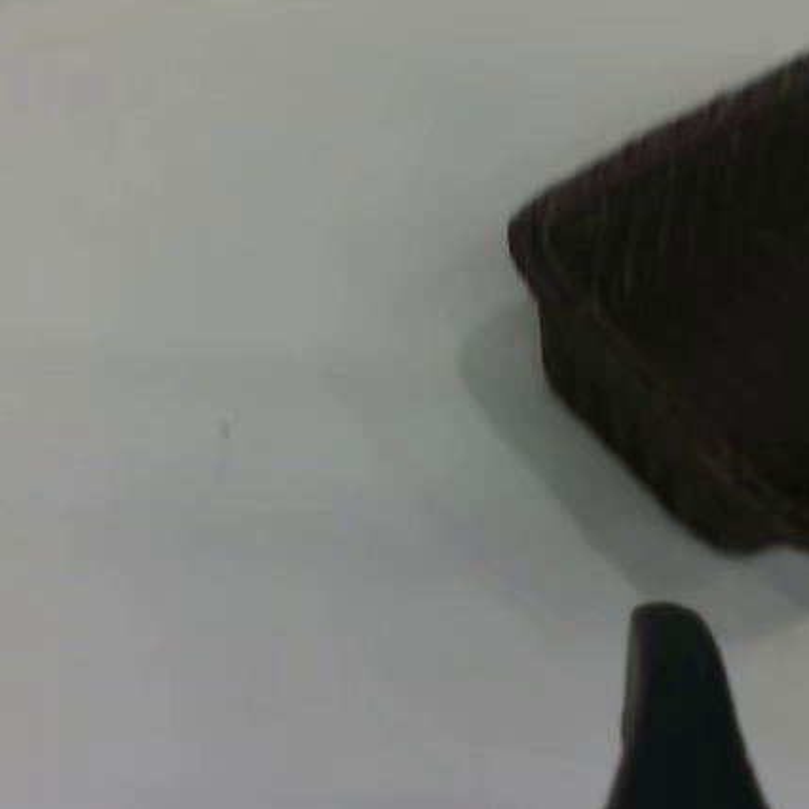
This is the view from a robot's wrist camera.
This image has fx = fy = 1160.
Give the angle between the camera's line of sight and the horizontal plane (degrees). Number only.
57

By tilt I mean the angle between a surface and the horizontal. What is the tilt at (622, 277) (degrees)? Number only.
76

